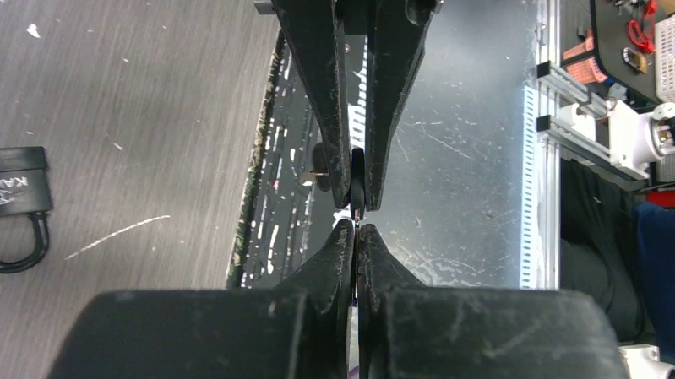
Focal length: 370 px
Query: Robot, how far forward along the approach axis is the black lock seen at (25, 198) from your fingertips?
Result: 0.075 m
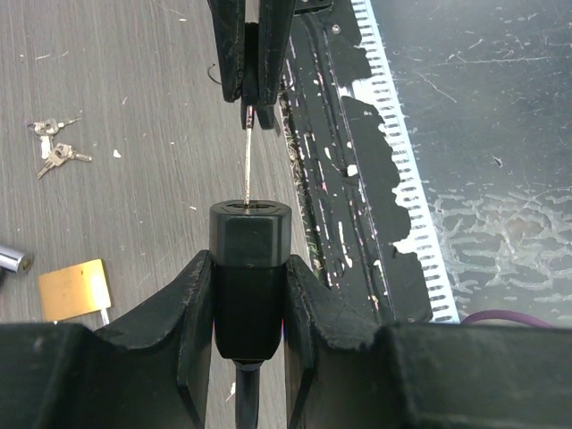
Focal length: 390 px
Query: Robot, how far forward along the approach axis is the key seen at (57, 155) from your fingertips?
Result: 0.242 m
